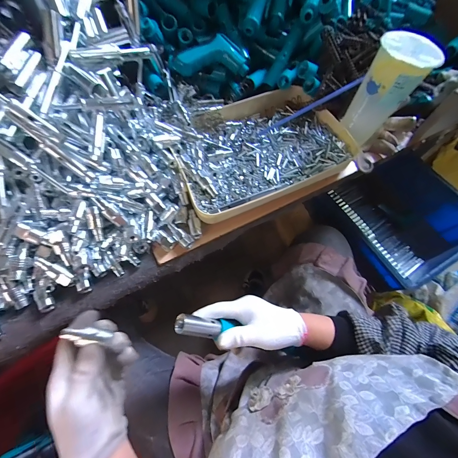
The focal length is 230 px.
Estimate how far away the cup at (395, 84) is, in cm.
39.0
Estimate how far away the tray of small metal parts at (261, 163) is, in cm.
44.1
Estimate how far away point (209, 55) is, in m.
0.43
